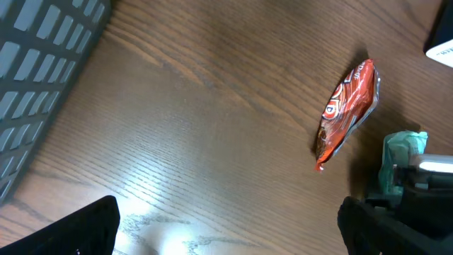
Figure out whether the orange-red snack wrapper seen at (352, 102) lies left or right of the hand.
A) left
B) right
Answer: B
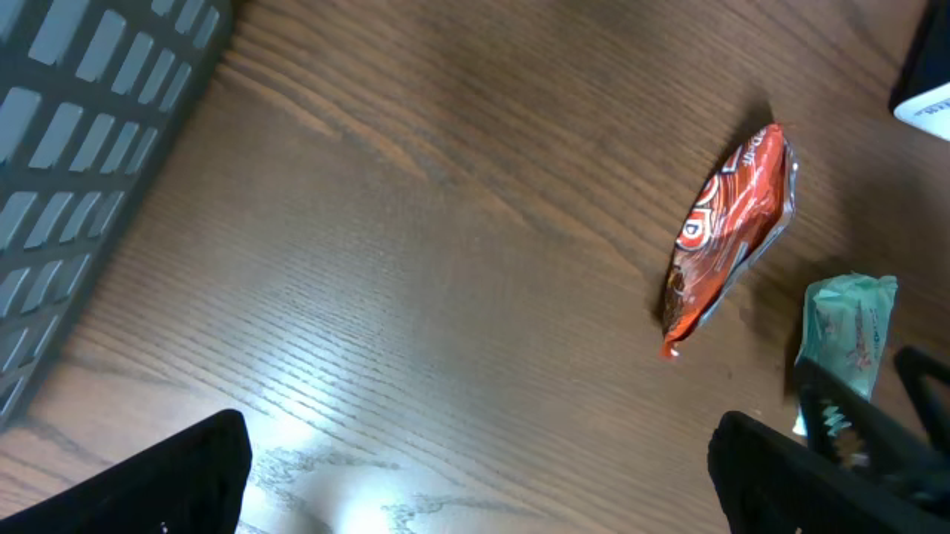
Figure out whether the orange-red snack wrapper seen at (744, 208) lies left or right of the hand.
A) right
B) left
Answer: A
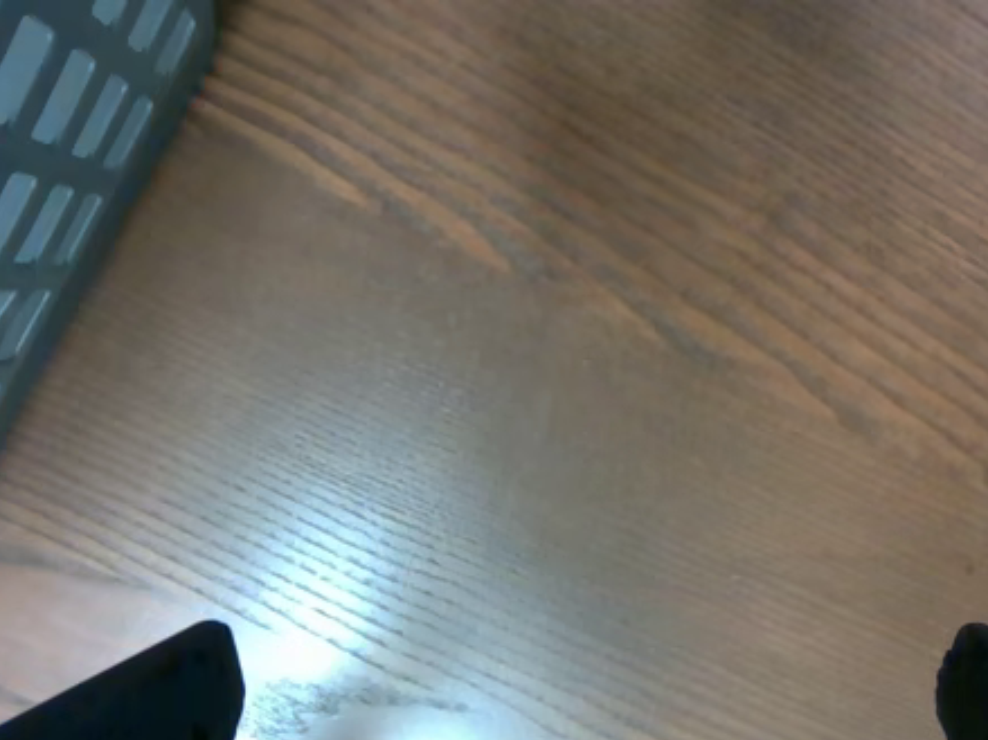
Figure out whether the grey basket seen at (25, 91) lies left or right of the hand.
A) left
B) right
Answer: A
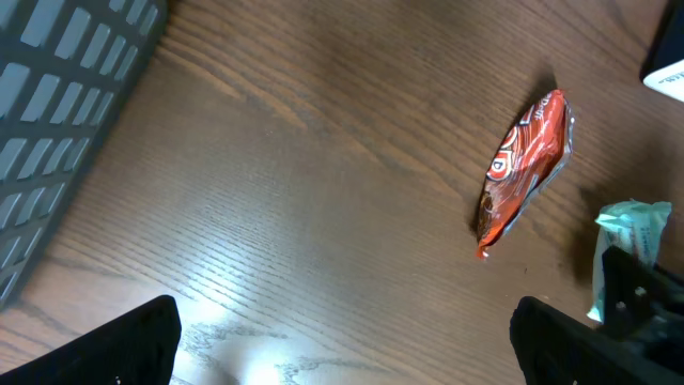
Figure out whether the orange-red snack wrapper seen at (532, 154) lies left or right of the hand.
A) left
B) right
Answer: B
